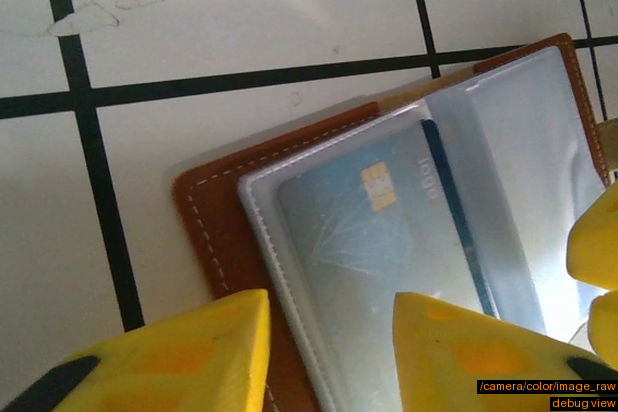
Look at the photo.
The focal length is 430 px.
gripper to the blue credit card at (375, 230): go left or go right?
right
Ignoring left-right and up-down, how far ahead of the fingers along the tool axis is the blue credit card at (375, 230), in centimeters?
around 2 centimeters
